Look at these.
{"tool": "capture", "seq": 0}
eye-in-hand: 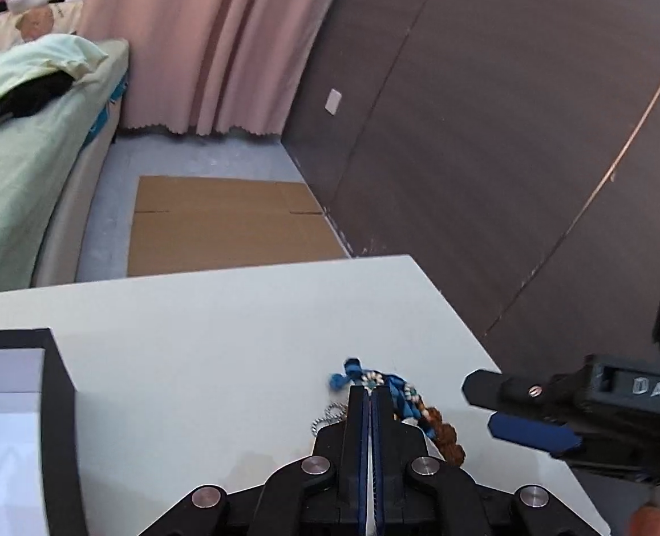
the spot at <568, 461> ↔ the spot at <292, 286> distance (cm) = 25
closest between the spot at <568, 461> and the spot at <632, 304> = spot at <568, 461>
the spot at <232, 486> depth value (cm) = 16
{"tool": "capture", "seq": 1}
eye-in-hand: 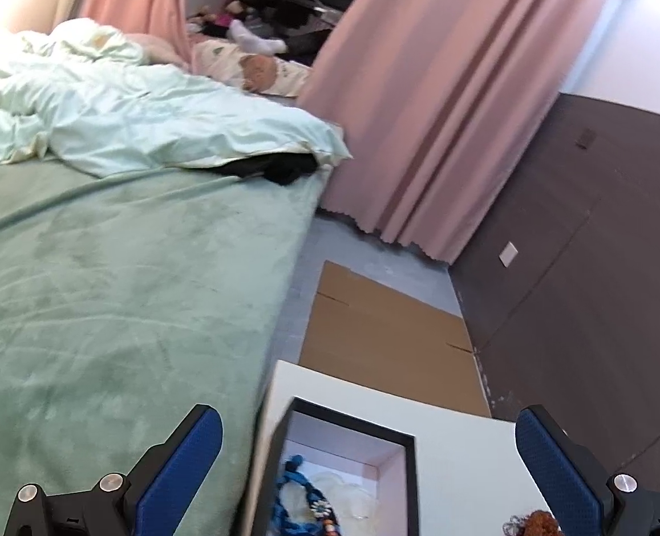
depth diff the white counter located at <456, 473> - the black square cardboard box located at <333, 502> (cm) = 7
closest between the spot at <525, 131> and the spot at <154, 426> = spot at <154, 426>
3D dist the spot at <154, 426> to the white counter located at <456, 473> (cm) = 29
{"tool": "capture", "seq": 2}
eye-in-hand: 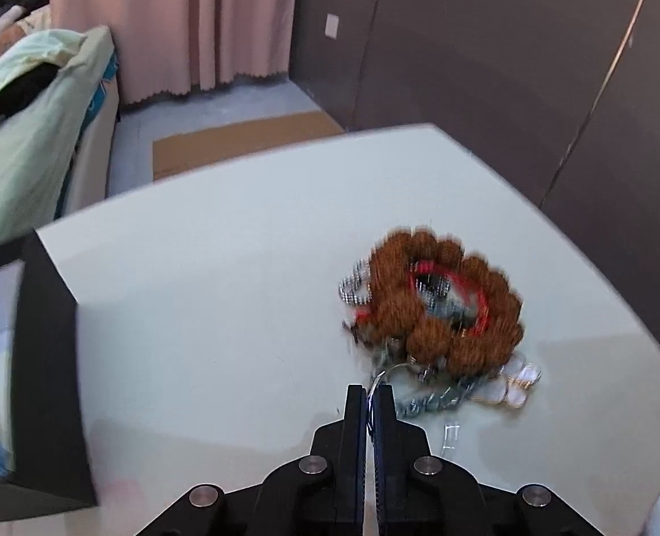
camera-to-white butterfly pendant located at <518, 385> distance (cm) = 15
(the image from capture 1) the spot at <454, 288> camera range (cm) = 170
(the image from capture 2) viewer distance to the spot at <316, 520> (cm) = 6
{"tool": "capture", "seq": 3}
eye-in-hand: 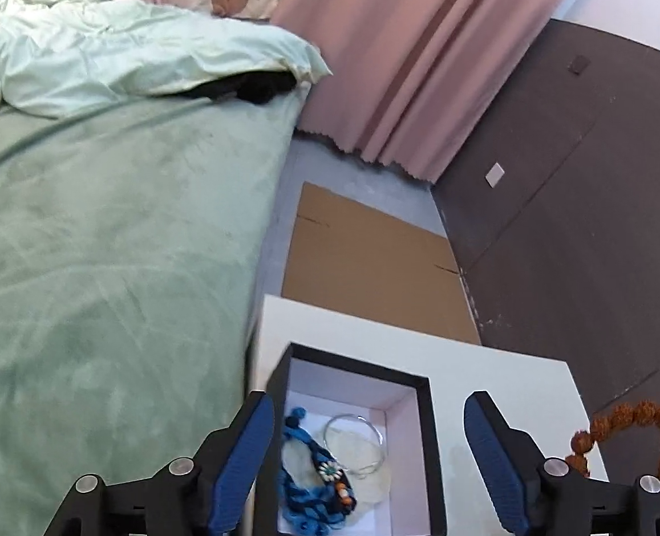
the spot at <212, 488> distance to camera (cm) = 6
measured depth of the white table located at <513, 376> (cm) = 36
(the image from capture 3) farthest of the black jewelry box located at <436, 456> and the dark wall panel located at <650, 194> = dark wall panel
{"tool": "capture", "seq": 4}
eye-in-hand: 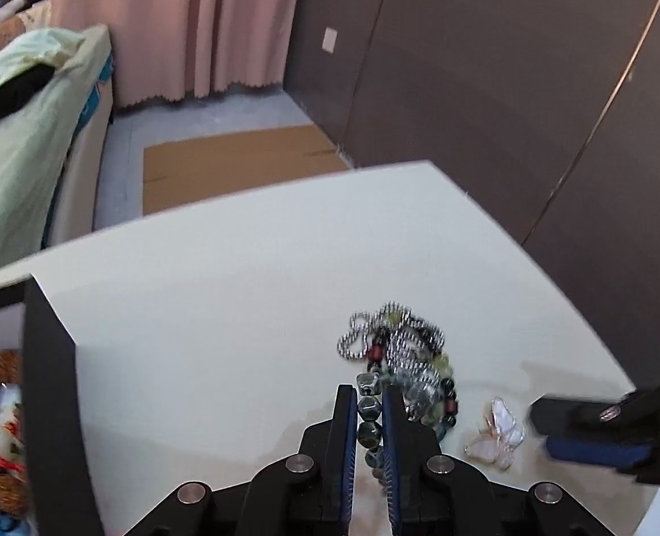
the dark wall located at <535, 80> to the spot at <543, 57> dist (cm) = 5
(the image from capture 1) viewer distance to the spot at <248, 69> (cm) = 149
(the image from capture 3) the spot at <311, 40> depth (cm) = 130
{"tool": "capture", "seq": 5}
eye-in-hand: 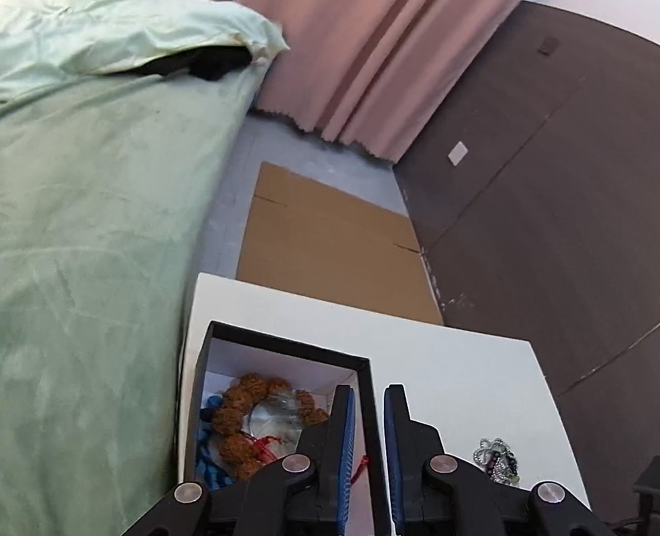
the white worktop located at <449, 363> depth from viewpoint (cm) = 34
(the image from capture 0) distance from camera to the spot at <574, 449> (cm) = 14
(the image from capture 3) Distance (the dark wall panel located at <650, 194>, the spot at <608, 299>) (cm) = 31
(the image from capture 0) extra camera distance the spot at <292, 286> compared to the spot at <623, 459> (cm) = 18
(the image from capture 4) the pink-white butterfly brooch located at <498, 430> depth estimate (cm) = 16
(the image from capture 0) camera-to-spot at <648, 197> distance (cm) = 38
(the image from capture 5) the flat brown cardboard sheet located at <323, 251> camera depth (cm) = 110
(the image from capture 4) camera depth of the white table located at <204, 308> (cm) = 19
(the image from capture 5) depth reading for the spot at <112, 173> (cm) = 30
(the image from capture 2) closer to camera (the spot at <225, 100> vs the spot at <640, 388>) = spot at <640, 388>
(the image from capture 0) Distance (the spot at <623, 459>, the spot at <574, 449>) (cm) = 3
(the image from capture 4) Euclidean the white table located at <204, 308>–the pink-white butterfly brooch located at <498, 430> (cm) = 18
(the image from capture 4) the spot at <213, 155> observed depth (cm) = 111
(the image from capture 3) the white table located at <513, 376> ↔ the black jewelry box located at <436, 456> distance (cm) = 23
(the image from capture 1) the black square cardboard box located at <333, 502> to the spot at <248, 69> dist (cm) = 176
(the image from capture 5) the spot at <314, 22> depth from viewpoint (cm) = 121
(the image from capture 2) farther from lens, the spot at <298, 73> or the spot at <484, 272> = spot at <298, 73>
